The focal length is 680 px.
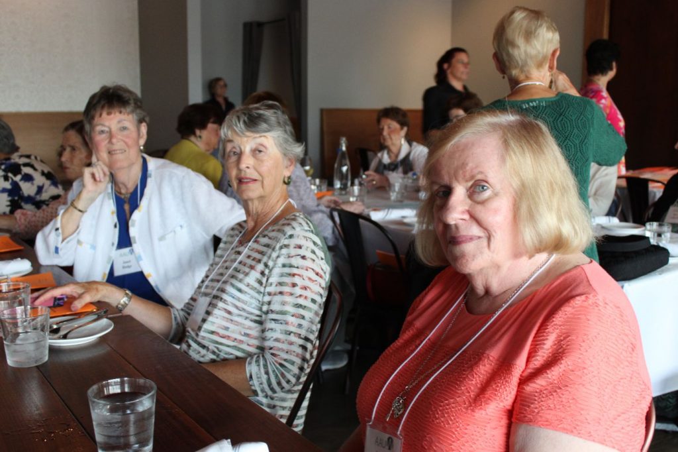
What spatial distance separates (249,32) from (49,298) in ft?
32.6

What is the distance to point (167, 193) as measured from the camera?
2.62m

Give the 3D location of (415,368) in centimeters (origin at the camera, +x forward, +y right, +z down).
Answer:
(127, 14, 27)

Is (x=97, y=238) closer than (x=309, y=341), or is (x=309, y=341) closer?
(x=309, y=341)

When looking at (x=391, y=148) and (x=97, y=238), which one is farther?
(x=391, y=148)

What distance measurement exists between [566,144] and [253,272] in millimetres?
1086

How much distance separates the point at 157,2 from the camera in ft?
30.2

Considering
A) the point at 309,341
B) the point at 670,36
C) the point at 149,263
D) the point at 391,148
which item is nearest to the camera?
the point at 309,341

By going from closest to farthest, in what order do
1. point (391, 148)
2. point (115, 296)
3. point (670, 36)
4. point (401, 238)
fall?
point (115, 296) → point (401, 238) → point (391, 148) → point (670, 36)

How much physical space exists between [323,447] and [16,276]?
1301 millimetres

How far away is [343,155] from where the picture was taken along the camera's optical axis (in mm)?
4930

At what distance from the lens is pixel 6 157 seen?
3.70 meters

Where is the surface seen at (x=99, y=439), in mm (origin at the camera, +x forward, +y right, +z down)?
(1018, -358, 319)

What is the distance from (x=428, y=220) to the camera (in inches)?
57.7

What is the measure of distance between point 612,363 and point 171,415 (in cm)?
73

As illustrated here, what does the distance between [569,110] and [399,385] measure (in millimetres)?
1285

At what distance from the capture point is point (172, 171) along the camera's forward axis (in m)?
2.66

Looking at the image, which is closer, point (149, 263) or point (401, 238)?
point (149, 263)

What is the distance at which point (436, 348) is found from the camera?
1.27 metres

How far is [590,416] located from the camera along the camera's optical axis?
0.96 meters

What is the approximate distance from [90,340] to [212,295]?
40cm

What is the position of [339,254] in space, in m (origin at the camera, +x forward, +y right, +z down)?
(3.71, 0.01, 0.15)

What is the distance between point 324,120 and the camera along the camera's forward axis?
870 centimetres
